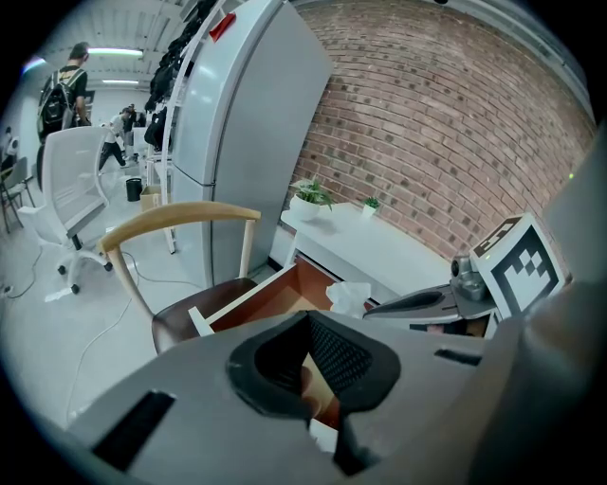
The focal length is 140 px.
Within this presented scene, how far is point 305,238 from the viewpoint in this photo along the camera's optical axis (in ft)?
1.133

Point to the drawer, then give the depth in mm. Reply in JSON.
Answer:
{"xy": [270, 296], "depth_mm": 382}

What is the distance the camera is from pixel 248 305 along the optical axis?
11.34 inches

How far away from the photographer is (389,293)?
264 mm

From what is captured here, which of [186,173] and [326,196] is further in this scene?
[186,173]

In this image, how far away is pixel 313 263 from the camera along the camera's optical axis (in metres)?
0.388

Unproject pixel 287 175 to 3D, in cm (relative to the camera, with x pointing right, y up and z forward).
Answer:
(-10.7, 40.6, 82.6)

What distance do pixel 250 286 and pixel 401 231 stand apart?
77.9 cm

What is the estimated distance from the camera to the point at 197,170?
42.5 centimetres

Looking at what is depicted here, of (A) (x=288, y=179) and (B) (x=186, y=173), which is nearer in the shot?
(B) (x=186, y=173)

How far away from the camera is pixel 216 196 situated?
51.6 centimetres

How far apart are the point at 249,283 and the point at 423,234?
862mm

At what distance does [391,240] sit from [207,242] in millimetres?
757

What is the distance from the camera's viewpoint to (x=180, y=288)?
737 millimetres

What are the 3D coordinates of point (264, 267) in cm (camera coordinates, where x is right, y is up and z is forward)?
(-35.1, -22.0, 118.2)

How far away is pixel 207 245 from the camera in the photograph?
58.9 centimetres

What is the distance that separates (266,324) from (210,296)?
0.427 metres

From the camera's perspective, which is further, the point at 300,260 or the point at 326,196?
the point at 300,260
